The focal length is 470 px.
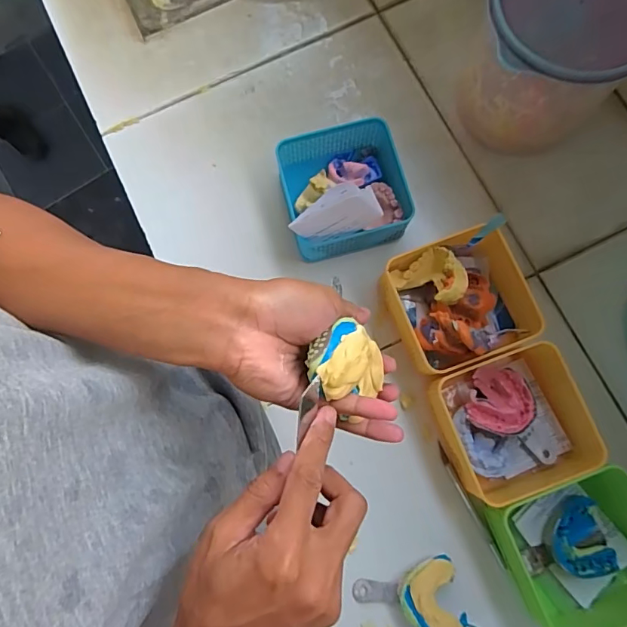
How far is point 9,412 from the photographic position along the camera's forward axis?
0.20 m

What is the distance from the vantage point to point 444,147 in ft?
1.91

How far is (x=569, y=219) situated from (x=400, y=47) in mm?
307

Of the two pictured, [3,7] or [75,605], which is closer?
[75,605]

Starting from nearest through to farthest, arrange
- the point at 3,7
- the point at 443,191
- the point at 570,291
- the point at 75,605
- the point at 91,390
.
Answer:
the point at 75,605, the point at 91,390, the point at 570,291, the point at 443,191, the point at 3,7

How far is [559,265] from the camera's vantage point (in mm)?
555

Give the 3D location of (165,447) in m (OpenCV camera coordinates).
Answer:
(-0.105, 0.094, 0.327)

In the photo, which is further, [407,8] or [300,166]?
[407,8]

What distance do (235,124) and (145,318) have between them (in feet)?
1.35

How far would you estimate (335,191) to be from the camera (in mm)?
460

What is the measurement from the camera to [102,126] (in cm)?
58.8

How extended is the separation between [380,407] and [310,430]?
0.145ft

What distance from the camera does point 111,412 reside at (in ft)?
0.90

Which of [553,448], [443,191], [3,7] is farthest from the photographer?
[3,7]

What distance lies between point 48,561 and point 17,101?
68.75 inches

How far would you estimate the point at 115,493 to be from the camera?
0.856 ft

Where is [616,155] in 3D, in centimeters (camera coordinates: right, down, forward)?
(36.8, -19.3, 57.8)

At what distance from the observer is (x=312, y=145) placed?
533 millimetres

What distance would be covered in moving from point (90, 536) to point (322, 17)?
64.3cm

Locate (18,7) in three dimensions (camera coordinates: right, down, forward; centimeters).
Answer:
(-92.6, -95.8, 142.5)

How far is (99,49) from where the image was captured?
1.978 ft

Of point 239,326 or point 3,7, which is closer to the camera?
point 239,326

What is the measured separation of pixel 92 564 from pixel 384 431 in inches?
7.59
